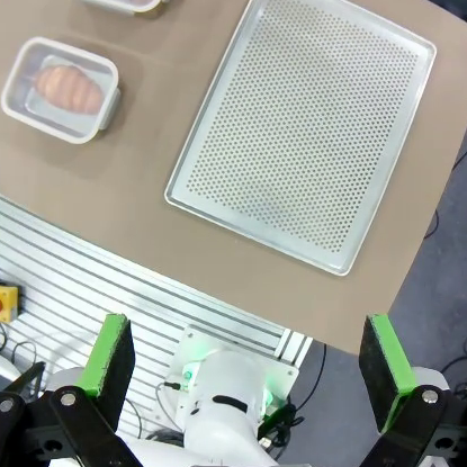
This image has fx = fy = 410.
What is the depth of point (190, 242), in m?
0.625
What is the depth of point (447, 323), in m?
1.501
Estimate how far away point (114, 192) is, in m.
0.624
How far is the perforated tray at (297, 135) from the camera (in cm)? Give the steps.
True size ≈ 30.8 cm
Edges: (213, 82), (395, 161)
Apparent size = √((395 - 213)² + (161 - 82)²) = 198 px
Depth = focal length · true size / apparent size = 410 · 30.8 / 198 = 63.8 cm
